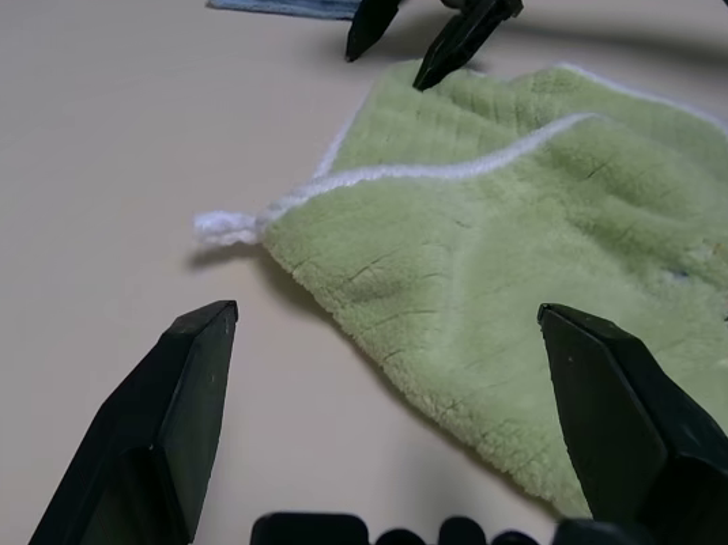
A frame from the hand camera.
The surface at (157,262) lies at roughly 9.1 inches from the camera.
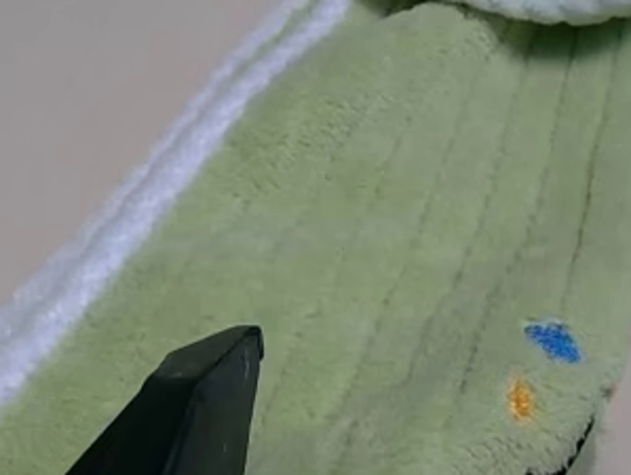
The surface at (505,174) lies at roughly 8.3 inches from the camera.
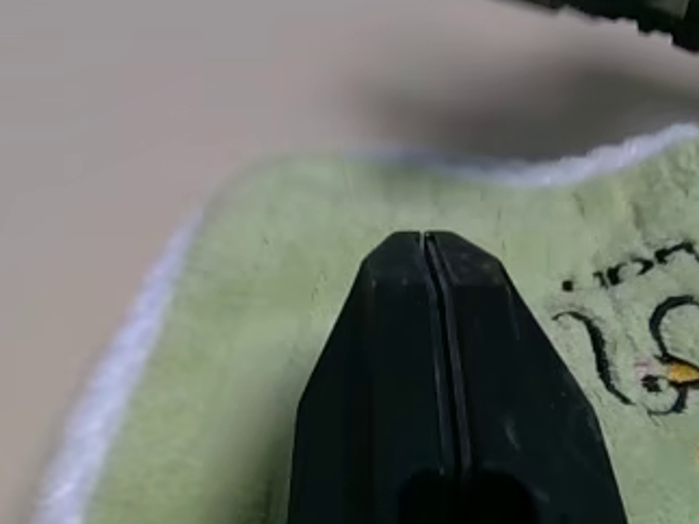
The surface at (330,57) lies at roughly 13.7 inches from the camera.
